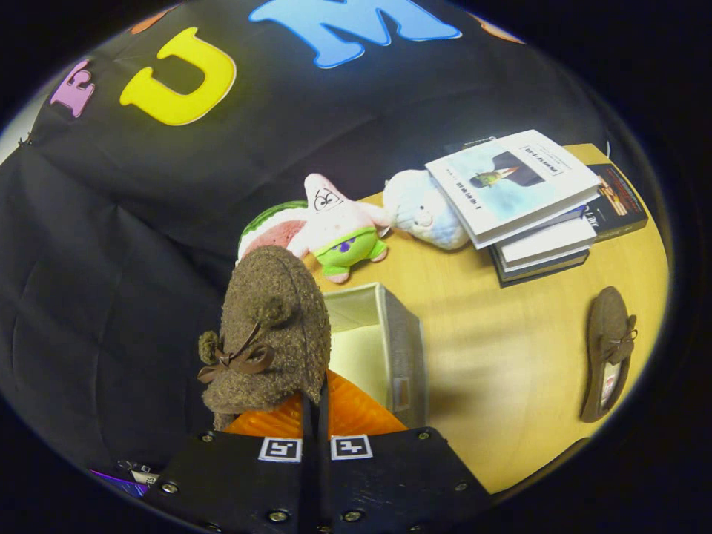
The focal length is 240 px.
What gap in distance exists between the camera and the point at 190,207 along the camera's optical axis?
0.62m

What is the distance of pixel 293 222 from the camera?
52.0 centimetres

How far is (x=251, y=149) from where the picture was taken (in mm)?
492

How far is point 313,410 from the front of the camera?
0.09 m

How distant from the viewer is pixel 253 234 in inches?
21.72

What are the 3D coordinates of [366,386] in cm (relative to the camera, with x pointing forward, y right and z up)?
(35.9, 2.5, -22.6)

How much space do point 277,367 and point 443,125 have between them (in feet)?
1.98

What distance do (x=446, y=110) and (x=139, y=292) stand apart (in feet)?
3.58

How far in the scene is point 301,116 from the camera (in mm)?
433

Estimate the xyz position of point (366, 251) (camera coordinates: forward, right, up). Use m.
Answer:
(0.463, 0.021, 0.035)

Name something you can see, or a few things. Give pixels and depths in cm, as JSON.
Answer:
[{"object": "pink star plush", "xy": [341, 222], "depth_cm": 43.6}, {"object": "brown fuzzy shoe", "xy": [271, 326], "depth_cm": 11.5}, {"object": "watermelon plush", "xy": [271, 227], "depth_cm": 53.2}, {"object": "storage box", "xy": [389, 348], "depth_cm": 21.3}, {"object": "pale bear plush", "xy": [427, 208], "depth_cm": 37.8}, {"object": "tabletop", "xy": [505, 357], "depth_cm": 28.9}]

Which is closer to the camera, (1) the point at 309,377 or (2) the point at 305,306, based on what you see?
(1) the point at 309,377

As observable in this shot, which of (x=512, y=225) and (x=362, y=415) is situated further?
(x=512, y=225)

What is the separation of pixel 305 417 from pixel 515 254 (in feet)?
1.09

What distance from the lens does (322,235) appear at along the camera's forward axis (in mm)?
446

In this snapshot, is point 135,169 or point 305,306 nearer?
point 305,306

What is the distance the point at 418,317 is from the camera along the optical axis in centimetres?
39.9

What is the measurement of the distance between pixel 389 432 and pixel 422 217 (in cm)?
36.7
